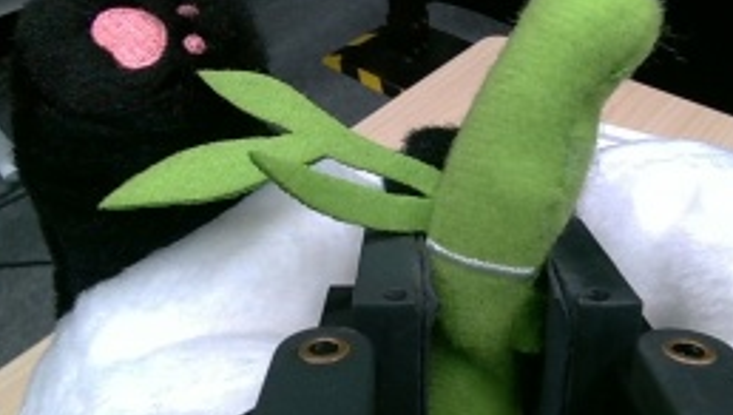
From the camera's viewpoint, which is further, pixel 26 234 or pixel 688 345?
pixel 26 234

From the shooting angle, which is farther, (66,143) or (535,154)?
(66,143)

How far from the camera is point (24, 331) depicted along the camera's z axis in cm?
129.3

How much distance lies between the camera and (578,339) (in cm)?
7.3

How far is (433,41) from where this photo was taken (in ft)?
5.955

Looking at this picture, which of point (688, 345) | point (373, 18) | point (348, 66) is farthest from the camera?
point (373, 18)

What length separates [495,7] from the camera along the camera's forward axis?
167.1cm

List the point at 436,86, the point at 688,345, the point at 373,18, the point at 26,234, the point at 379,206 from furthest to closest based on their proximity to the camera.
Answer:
the point at 373,18, the point at 26,234, the point at 436,86, the point at 379,206, the point at 688,345

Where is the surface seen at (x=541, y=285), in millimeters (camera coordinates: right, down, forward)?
(25, 11, 86)

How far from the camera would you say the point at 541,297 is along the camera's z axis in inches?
3.40

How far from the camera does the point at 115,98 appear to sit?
0.321 ft

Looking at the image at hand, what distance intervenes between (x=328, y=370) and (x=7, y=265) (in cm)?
158.2

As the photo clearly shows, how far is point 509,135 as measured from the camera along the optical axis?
0.080 metres

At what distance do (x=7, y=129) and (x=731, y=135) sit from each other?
185.3 cm

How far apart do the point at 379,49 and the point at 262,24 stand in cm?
50.4

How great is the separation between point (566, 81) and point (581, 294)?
27 millimetres

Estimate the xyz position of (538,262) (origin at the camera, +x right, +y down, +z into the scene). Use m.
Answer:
(0.024, 0.008, 0.085)

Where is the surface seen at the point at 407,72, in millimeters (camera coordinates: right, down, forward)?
(120, -380, 1751)

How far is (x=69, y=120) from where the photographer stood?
0.323 ft

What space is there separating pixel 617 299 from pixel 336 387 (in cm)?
3.6

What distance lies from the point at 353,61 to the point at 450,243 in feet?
6.060

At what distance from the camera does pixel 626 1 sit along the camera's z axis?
7.5cm

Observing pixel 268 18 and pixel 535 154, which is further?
pixel 268 18
